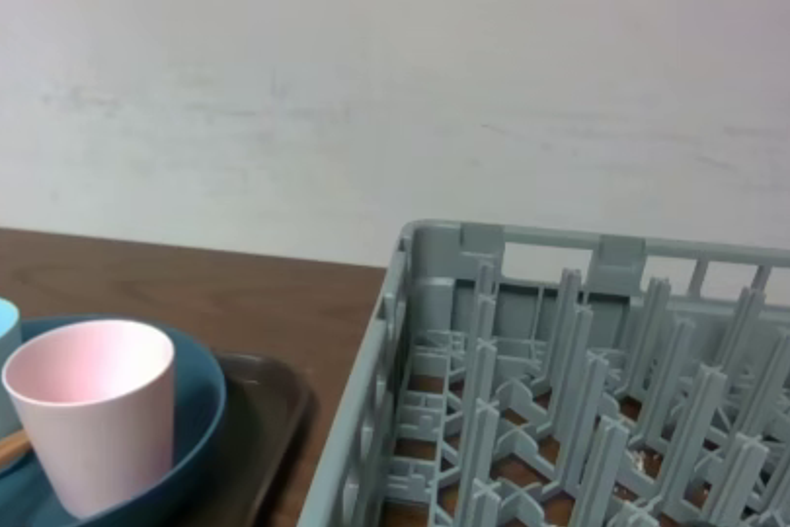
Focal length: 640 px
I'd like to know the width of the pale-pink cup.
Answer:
68 mm.
